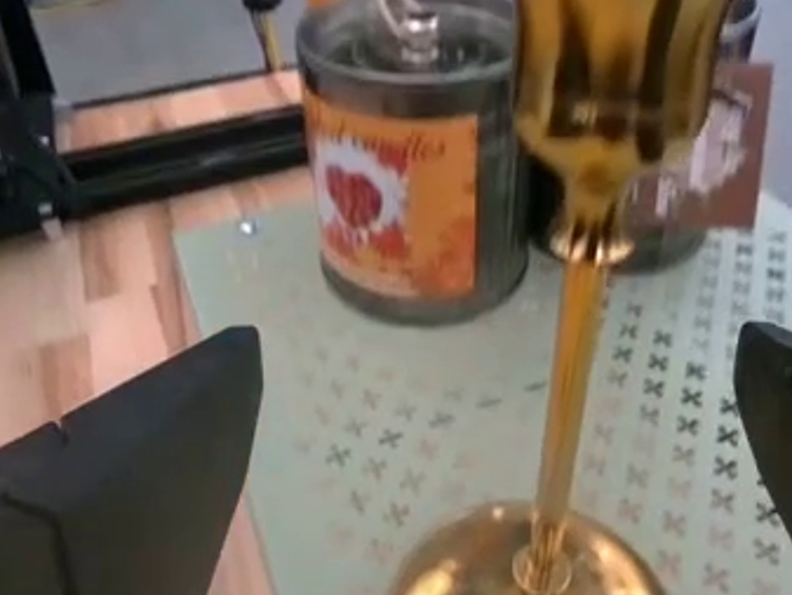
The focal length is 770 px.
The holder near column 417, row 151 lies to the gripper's left.
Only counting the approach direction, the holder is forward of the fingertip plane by 4.6 in.
